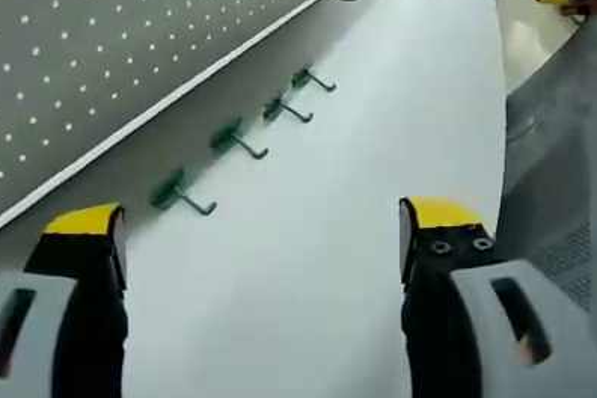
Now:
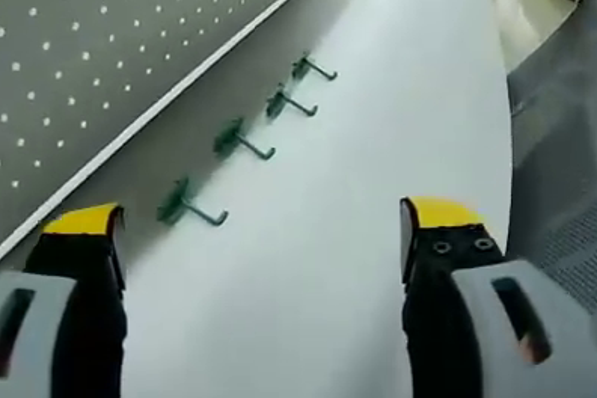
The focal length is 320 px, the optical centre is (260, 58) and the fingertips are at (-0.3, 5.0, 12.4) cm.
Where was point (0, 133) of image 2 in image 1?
[14, 110]
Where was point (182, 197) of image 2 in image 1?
[176, 186]
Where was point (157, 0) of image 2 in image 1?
[168, 5]
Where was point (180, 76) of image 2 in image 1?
[187, 76]
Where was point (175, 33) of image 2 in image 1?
[184, 37]
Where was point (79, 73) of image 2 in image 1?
[92, 64]
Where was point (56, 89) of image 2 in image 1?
[69, 76]
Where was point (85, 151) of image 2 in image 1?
[91, 136]
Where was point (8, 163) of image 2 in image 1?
[18, 138]
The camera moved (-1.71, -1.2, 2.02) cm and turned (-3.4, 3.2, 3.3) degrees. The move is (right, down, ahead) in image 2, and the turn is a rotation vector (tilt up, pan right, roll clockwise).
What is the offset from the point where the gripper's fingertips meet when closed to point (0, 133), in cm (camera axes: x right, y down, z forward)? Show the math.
Match in image 1: (14, 110)
Lens distortion: too large to triangulate
Estimated depth ≈ 15.5 cm
Right of the camera ≈ -17.2 cm
Down from the camera ≈ 5.0 cm
From the fingertips = (right, down, depth) - fingertips = (-17.2, 5.0, 15.5) - (-0.3, 5.0, 12.4) = (-16.9, 0.0, 3.1) cm
Between the fingers? no
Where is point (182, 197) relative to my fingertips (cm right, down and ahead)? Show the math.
Match in image 1: (176, 186)
Lens distortion: noticeable, but triangulation still works here
Corrected for the turn = (176, 186) rotated by (3.4, -3.2, -3.3) degrees = (166, 171)
Shift in y = 171 - 197 = -26 px
Pixels from centre = 171 - 58 = 113 px
Depth = (focal length * move down - pixels from centre * move ahead) / shift = (320 * (-1.2) - 113 * 2.02) / (-26) = (-384 - 228.26) / (-26) = -612.26 / (-26) = 23.5 cm
Right of the camera ≈ -6.3 cm
Down from the camera ≈ 11.2 cm
From the fingertips = (right, down, depth) - fingertips = (-6.3, 11.2, 23.5) - (-0.3, 5.0, 12.4) = (-6.0, 6.2, 11.1) cm
Between the fingers? no
